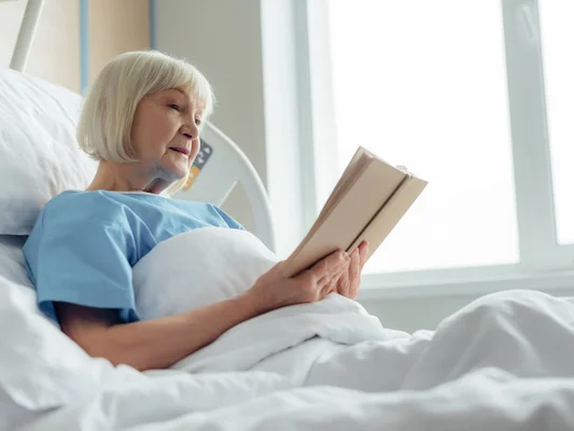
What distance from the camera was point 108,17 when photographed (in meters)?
2.15

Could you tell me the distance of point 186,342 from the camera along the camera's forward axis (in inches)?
35.7

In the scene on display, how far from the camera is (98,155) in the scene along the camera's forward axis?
126cm

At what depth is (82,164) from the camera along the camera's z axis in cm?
133

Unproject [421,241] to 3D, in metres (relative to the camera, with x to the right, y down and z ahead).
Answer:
(0.42, 0.08, 2.22)

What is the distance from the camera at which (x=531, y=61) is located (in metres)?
2.02

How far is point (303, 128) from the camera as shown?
2373mm

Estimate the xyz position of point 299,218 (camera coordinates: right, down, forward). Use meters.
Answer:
(0.04, 0.01, 2.34)

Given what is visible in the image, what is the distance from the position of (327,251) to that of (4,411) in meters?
0.49

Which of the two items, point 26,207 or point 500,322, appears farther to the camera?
point 26,207

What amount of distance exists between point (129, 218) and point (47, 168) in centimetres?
23

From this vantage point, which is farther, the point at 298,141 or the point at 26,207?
the point at 298,141

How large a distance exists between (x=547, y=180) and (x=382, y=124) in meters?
0.58

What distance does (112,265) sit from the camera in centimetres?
96

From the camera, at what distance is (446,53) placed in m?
2.22

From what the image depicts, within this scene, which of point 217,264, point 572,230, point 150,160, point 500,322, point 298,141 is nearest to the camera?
point 500,322

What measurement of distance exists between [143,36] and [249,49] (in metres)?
0.37

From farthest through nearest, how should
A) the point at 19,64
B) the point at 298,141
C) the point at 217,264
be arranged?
the point at 298,141
the point at 19,64
the point at 217,264

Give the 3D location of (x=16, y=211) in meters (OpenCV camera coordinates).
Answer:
(-0.43, -0.01, 1.13)

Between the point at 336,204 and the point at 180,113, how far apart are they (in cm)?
46

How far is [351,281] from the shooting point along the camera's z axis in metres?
1.17

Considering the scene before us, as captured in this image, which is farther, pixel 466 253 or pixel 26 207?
pixel 466 253

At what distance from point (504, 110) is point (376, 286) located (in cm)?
66
